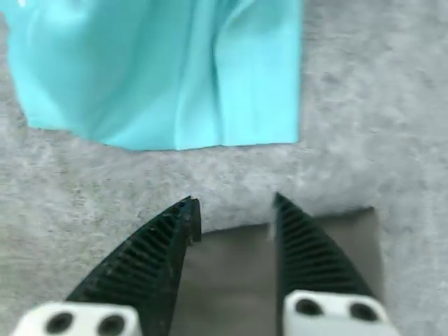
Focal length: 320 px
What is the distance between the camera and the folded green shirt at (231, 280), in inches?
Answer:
I'd estimate 7.2 in.
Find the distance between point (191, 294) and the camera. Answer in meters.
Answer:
Its depth is about 0.187 m.
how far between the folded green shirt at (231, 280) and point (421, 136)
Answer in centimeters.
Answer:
~12.4 cm
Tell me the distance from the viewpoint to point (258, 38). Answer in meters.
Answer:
Estimated at 0.138 m.
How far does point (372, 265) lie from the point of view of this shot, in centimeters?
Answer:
Maybe 17.1 cm.
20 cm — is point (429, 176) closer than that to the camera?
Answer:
Yes.
